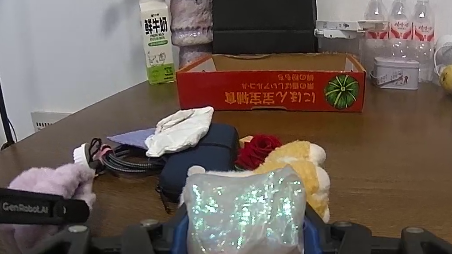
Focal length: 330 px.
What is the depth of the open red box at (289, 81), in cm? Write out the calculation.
Physical size ≈ 32.3 cm
Opposite edges: (176, 79), (365, 83)
Size in the image = √((365 - 176)² + (83 - 79)²) = 189 px
Depth = focal length × physical size / size in the image = 330 × 32.3 / 189 = 56.4 cm
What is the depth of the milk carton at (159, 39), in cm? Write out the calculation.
Physical size ≈ 7.3 cm
Opposite edges: (142, 41), (171, 38)
Size in the image = √((171 - 142)² + (41 - 38)²) = 29 px
Depth = focal length × physical size / size in the image = 330 × 7.3 / 29 = 83.1 cm
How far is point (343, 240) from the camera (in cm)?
8.7
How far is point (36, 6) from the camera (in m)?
1.068
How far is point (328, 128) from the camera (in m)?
0.473
